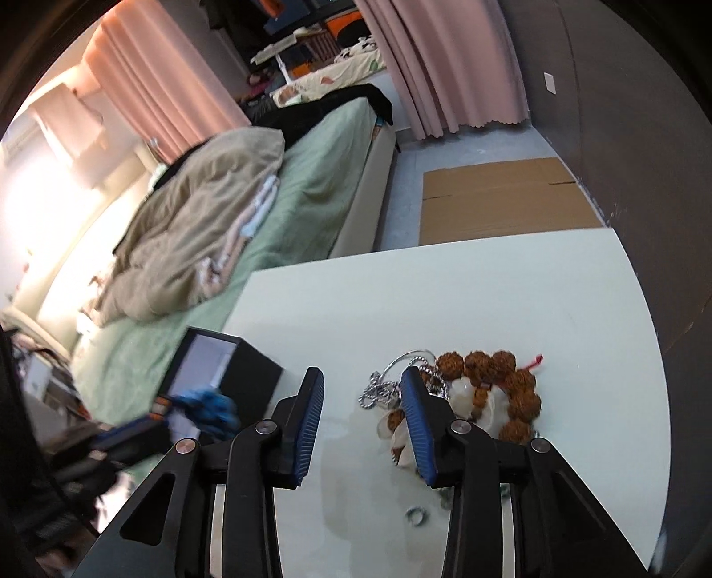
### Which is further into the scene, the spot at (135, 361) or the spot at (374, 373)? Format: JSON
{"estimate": "spot at (135, 361)"}

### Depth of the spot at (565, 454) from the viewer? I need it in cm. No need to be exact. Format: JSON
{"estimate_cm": 11}

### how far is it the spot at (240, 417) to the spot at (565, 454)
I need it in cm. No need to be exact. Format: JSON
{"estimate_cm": 23}

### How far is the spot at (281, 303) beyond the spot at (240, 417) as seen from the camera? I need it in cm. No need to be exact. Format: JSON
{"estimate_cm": 10}

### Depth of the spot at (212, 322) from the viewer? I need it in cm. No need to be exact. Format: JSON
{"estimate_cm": 35}

